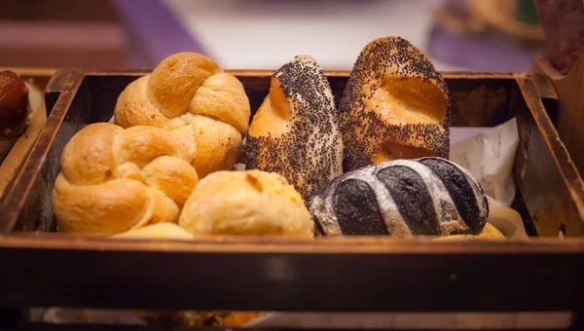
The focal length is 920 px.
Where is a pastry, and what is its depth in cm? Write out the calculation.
Pixel: (402, 201)
Edge pixels: (309, 204), (486, 199)
Size in the image = sqrt((486 - 309)**2 + (204 - 199)**2) = 177 px
Physical size ~ 11.9 cm
Depth = focal length * physical size / size in the image = 920 * 11.9 / 177 = 61.9 cm
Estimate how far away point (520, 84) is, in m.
0.721
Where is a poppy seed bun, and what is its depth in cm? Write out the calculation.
Pixel: (297, 128)
Edge pixels: (297, 56), (305, 198)
Size in the image = sqrt((305 - 297)**2 + (198 - 56)**2) = 142 px
Physical size ~ 10.2 cm
Depth = focal length * physical size / size in the image = 920 * 10.2 / 142 = 66.1 cm
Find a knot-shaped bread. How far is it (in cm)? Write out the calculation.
Pixel: (121, 179)
Edge pixels: (53, 197), (191, 162)
Size in the image = sqrt((191 - 53)**2 + (197 - 162)**2) = 142 px
Physical size ~ 9.4 cm
Depth = focal length * physical size / size in the image = 920 * 9.4 / 142 = 60.9 cm
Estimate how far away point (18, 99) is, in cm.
72.7
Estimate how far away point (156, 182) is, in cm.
61.3
